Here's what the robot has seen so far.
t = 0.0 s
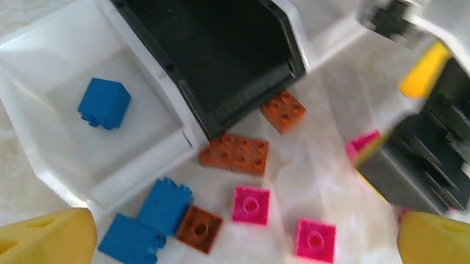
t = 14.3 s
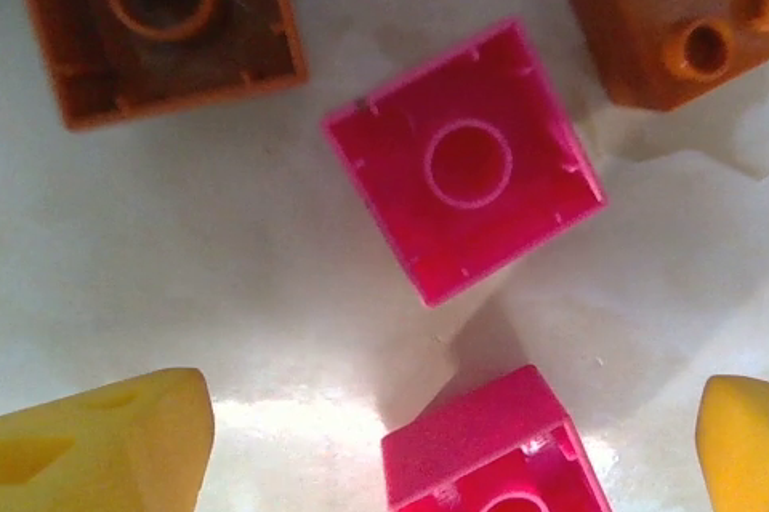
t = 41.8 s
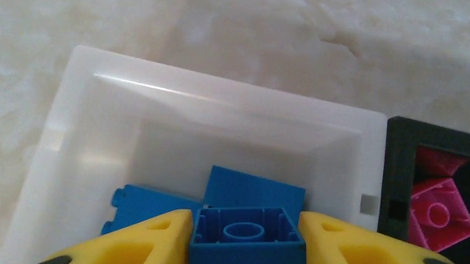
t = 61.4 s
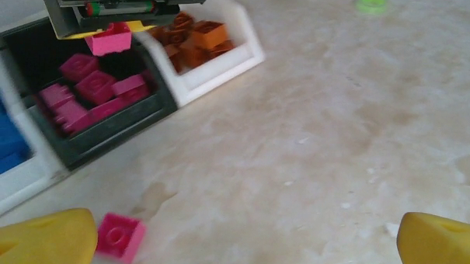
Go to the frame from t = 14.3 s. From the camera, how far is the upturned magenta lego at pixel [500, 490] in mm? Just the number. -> 101
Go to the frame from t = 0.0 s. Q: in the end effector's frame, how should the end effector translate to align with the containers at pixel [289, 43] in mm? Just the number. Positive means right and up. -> +41, +6
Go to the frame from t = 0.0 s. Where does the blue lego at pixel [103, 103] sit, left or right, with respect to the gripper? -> left
